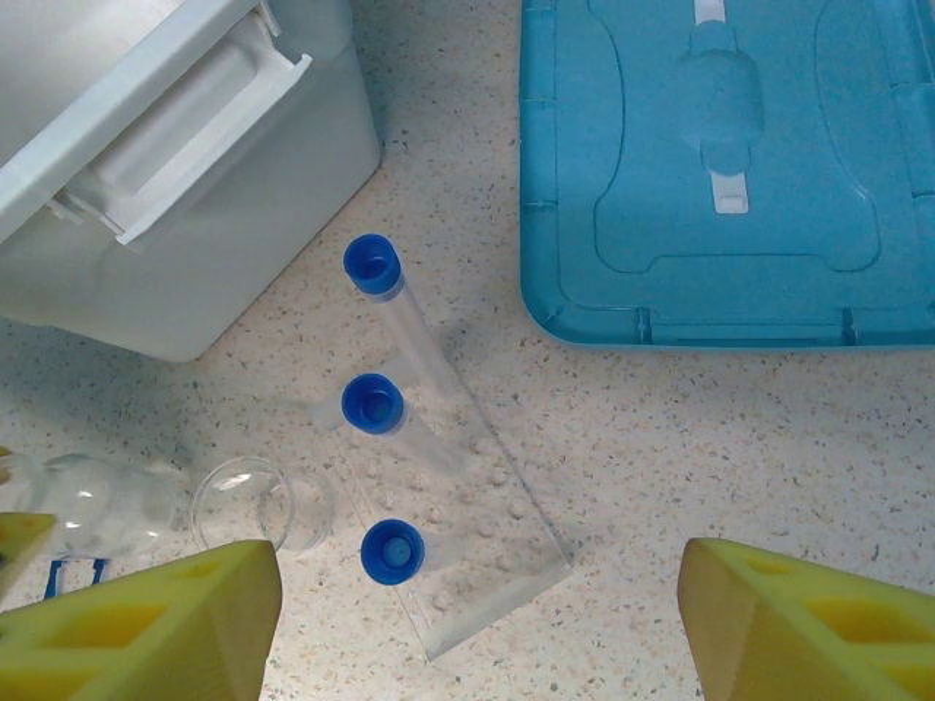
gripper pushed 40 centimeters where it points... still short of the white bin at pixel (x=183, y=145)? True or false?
False
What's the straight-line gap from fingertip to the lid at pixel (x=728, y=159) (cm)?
Roughly 33 centimeters
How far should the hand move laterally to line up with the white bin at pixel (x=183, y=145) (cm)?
11 centimeters to the left
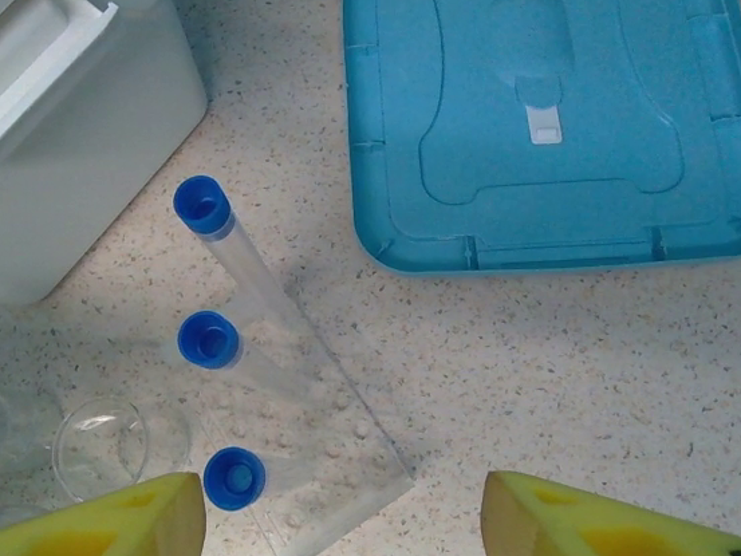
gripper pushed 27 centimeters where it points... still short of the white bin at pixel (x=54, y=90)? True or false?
False
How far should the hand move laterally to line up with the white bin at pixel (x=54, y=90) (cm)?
11 centimeters to the left
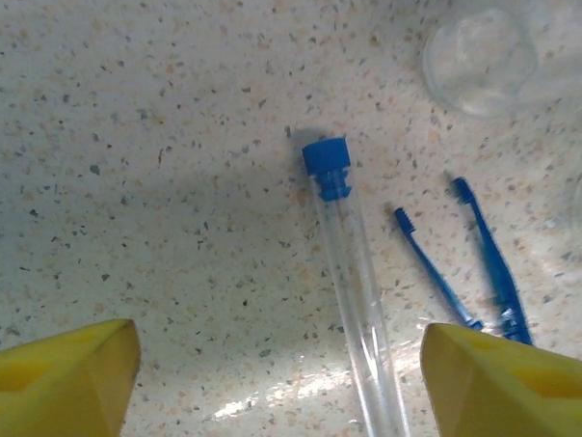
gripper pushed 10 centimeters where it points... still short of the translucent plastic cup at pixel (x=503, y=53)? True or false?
False
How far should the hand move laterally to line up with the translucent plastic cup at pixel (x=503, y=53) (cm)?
8 centimeters to the right
